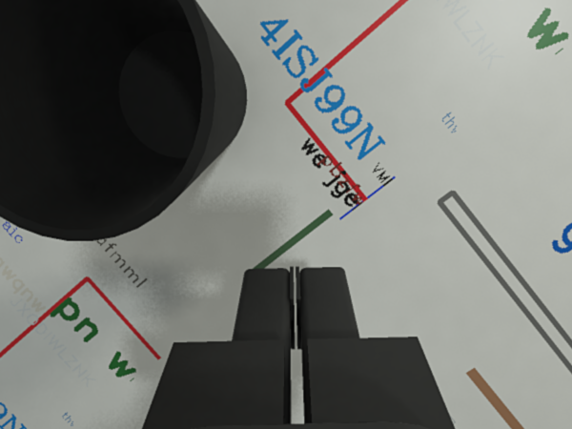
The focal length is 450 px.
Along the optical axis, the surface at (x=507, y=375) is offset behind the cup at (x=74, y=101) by 1.0 inches.
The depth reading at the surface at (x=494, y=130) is 6.5 inches.
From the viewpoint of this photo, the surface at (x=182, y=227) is 7.6 inches away.
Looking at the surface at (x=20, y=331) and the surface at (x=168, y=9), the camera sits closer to the surface at (x=168, y=9).
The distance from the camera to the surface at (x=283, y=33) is 6.7 inches.
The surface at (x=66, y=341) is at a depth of 8.5 inches.
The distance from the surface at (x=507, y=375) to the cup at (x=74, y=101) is 7.8 inches.
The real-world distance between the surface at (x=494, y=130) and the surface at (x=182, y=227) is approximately 5.1 inches.
